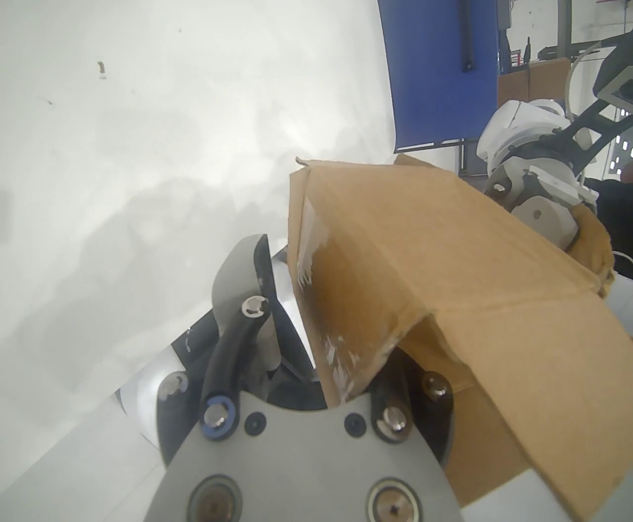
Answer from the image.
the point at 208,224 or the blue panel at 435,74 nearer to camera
the point at 208,224
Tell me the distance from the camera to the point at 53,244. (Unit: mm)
147 mm
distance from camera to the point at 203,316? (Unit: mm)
239 mm
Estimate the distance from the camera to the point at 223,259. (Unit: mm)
247 mm
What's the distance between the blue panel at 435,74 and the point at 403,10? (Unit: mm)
135 mm
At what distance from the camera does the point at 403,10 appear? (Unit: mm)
422 mm
